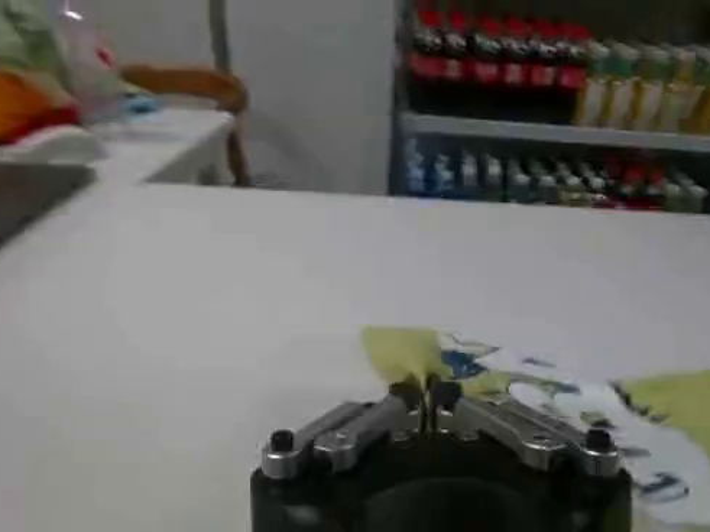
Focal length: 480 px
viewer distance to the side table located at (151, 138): 796 mm
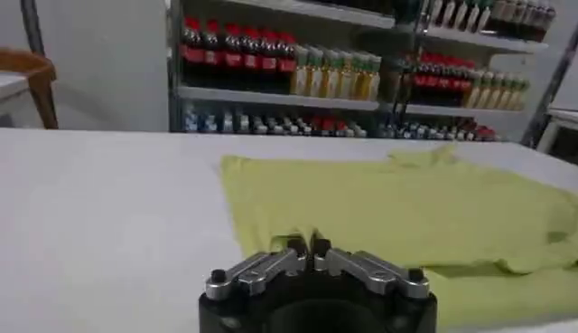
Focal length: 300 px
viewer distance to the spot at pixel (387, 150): 554 mm
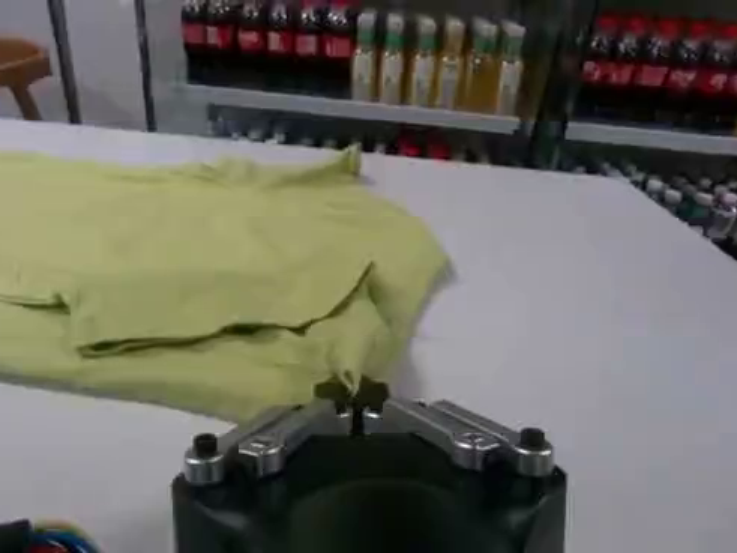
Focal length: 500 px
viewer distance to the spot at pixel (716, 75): 1211 mm
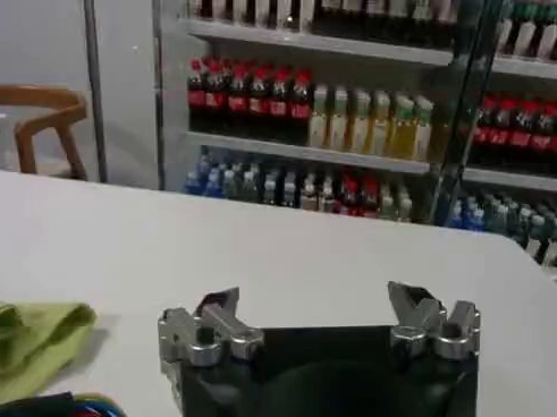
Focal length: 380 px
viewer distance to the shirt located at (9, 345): 306 mm
